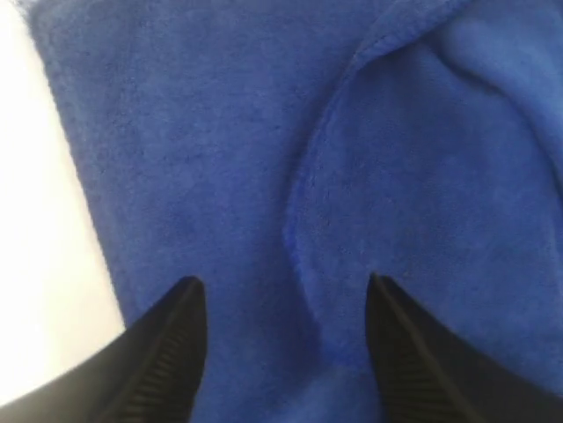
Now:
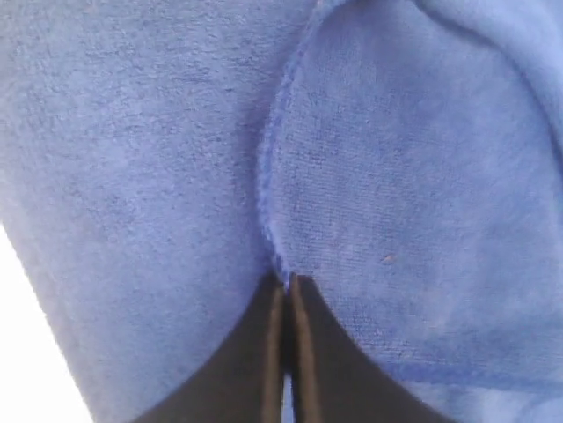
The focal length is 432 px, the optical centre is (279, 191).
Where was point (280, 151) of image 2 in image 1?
[314, 177]
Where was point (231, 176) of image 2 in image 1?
[274, 198]
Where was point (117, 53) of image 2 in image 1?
[193, 96]
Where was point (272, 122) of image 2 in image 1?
[308, 154]
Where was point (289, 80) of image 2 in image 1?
[326, 120]
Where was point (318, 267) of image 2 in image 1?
[348, 277]
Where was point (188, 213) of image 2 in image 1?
[239, 225]
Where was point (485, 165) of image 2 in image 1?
[493, 195]
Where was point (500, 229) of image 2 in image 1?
[506, 251]
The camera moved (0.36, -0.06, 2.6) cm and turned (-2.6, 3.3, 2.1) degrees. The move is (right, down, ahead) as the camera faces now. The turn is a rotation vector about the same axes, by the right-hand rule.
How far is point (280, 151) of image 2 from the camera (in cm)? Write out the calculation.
In image 1: (314, 177)
Lens distortion: small
With the camera's turn undone = (314, 177) rotated by (2.6, -3.3, -2.1) degrees = (288, 157)
Disparity in x = 288 - 280 = 8 px, too small to triangulate
Depth by eye ≈ 12.5 cm
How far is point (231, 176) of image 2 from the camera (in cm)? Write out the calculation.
In image 1: (274, 198)
Lens distortion: small
With the camera's turn undone = (274, 198) rotated by (2.6, -3.3, -2.1) degrees = (249, 179)
Disparity in x = 249 - 231 = 18 px
Pixels from centre = 249 - 279 = -30 px
Depth = (focal length * move right - pixels from centre * move ahead) / disparity = (432 * 0.36 - (-30) * 2.6) / 18 = (155.52 - (-78)) / 18 = 233.52 / 18 = 13.0 cm
